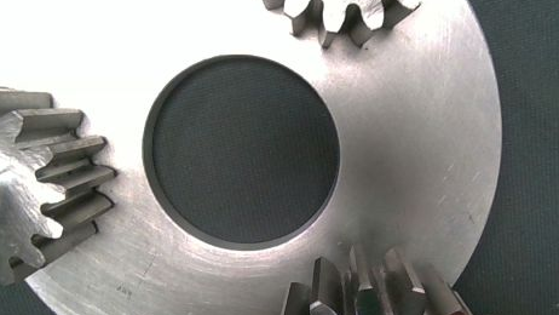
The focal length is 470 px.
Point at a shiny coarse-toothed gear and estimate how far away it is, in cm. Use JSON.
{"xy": [22, 200], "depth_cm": 9.5}
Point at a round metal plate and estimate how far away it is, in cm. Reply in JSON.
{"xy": [94, 18], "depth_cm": 11.2}
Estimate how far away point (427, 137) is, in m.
0.126
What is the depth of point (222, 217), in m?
0.132
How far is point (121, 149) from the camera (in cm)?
12.0
